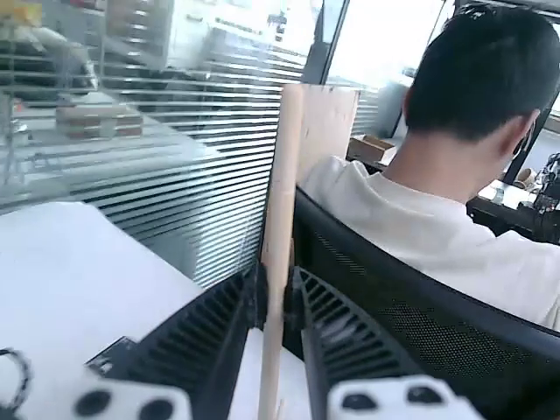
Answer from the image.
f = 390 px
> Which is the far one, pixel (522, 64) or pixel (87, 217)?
Pixel (87, 217), I'd say.
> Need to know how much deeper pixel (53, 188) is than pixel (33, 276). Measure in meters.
0.257 metres more distance.
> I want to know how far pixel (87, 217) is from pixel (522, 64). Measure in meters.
About 0.678 metres.
